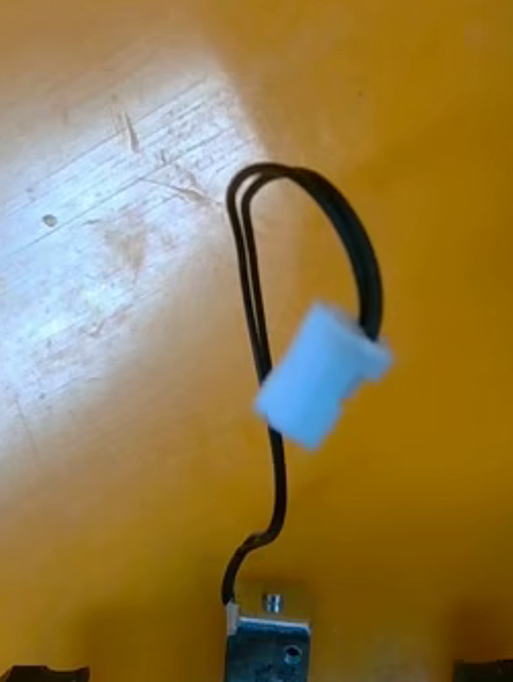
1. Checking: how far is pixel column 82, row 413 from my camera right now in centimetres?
About 10.7 centimeters.
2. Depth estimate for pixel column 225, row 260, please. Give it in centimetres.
Pixel column 225, row 260 sits about 10.0 centimeters away.
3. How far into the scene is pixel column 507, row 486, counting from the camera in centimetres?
10.1 centimeters, roughly.
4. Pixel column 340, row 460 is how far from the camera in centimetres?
10.3 centimeters from the camera.
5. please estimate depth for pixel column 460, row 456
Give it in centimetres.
The camera is 10.1 centimeters from pixel column 460, row 456.
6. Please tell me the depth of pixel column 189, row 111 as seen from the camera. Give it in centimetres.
About 9.7 centimeters.
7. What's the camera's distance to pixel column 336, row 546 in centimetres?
Around 10.6 centimeters.
